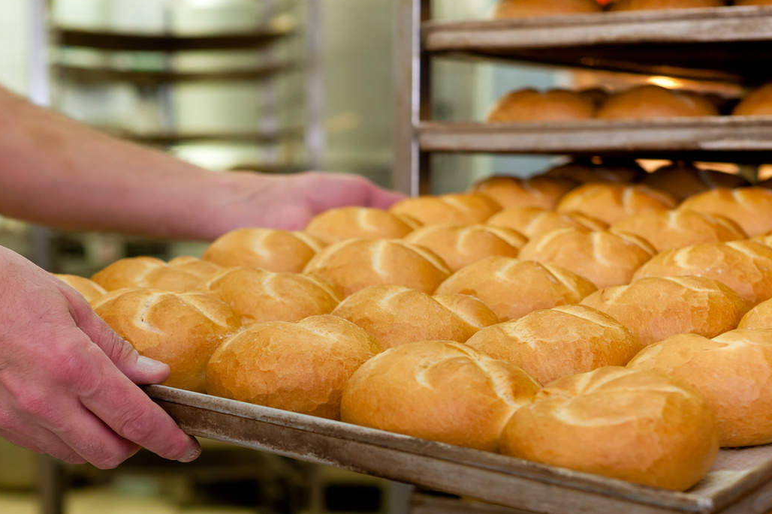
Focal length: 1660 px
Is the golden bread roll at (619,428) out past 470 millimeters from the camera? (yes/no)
yes

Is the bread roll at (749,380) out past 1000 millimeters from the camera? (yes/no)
no

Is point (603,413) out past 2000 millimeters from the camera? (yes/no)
no

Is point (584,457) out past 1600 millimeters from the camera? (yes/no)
no

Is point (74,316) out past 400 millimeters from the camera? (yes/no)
yes

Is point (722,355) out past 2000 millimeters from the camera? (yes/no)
no

